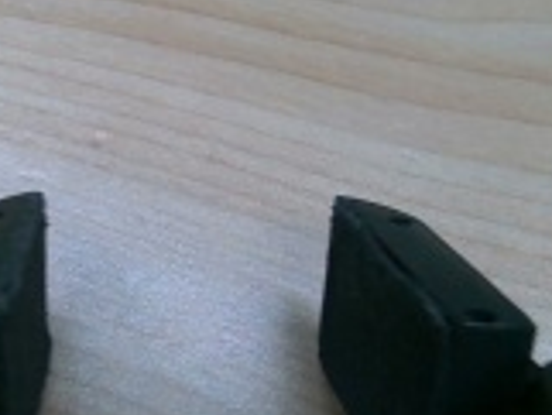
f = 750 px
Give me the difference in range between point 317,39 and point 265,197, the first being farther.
2.1 cm
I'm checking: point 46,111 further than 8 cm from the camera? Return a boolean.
true
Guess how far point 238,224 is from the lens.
12.1 cm
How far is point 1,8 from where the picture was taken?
13.7 cm
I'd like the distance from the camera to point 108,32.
13.8 cm
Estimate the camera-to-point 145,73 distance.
13.4 cm
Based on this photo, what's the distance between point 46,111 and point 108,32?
2.2 cm
